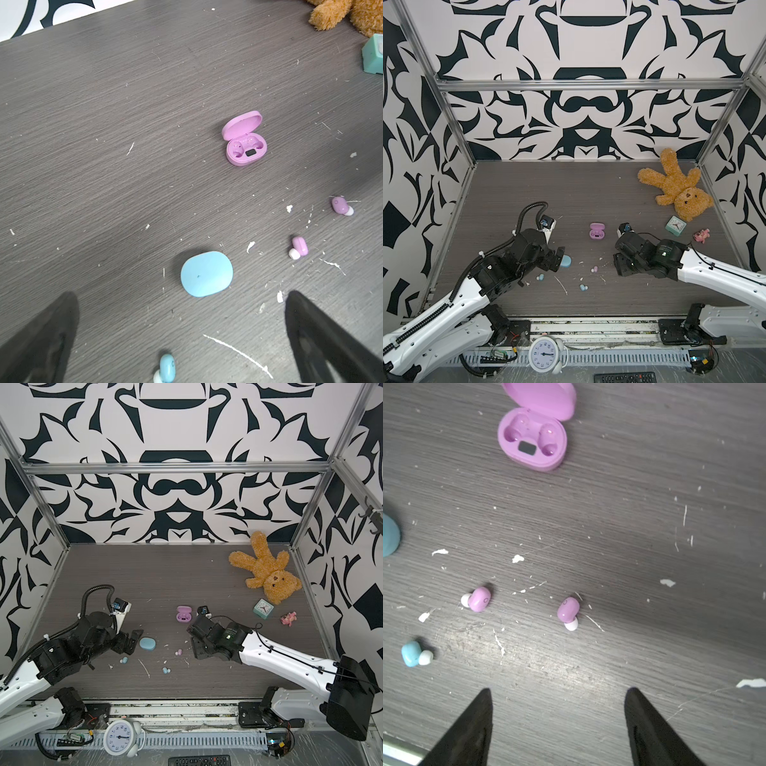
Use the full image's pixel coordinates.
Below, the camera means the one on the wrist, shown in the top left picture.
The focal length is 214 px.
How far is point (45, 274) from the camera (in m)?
0.26
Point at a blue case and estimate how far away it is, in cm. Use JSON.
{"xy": [205, 273], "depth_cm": 23.4}
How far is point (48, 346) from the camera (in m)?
0.08
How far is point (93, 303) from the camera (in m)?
0.25
